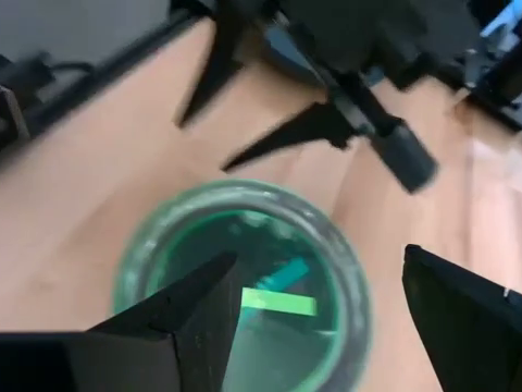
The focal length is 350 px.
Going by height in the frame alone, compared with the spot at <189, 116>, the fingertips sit lower.
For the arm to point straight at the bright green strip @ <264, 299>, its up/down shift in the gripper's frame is 7.7cm down.
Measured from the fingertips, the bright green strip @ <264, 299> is 11.7cm away.
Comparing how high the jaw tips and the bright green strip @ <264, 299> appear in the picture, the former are higher.
